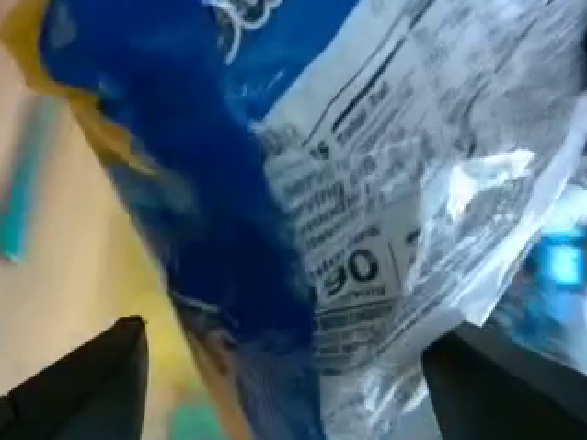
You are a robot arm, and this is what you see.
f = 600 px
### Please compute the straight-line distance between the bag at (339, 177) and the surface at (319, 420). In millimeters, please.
39 mm

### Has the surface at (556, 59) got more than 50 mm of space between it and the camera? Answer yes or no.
yes

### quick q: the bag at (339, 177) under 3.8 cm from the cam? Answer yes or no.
no

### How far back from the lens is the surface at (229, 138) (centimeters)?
7.4 cm

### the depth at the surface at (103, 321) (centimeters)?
31.0 cm

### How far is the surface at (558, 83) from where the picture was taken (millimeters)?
110 mm

